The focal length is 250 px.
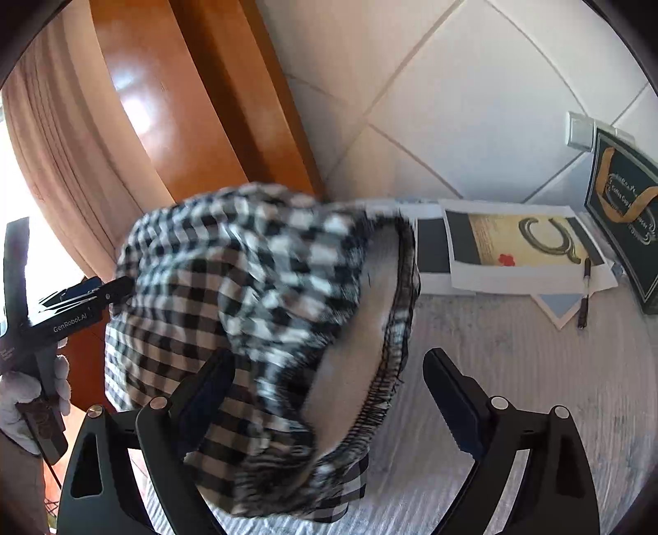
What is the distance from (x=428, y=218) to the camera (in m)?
0.376

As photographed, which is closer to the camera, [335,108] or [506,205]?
[506,205]

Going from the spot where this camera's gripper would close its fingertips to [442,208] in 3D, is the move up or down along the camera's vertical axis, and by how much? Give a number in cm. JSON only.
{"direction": "up", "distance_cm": 15.2}

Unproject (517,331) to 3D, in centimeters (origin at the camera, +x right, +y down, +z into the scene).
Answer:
(20.7, 5.7, 21.4)

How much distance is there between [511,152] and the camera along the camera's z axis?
388mm

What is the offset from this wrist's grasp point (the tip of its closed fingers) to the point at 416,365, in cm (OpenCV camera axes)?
(9.0, 5.0, 10.6)

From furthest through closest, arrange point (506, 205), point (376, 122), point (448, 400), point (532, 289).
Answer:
1. point (376, 122)
2. point (506, 205)
3. point (532, 289)
4. point (448, 400)

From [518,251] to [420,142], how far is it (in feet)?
1.068

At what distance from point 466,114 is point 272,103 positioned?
39.0 cm

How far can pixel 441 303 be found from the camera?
0.273 meters

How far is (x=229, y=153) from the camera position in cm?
45.1

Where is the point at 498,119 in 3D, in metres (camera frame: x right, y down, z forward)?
(0.350, -0.327, 0.351)

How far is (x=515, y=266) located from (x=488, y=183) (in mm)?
313

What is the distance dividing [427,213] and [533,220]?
0.621ft

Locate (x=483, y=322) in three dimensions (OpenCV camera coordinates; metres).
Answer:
(0.172, 0.047, 0.239)

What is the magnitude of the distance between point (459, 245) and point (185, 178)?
1.991 ft

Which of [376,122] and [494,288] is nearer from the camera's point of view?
[494,288]

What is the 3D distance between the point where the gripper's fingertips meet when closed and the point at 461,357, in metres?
0.170

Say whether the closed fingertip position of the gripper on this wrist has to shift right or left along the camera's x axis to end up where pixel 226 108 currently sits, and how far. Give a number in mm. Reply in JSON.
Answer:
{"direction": "left", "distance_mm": 207}

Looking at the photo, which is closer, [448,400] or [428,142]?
[448,400]

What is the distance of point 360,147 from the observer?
52.0 cm

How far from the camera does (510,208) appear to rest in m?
0.334

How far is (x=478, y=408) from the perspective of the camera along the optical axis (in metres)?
0.064

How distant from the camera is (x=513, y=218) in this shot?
31.8cm

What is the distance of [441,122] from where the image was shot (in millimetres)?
412

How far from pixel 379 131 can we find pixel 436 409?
0.523 m

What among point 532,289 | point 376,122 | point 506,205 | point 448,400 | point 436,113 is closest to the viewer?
point 448,400
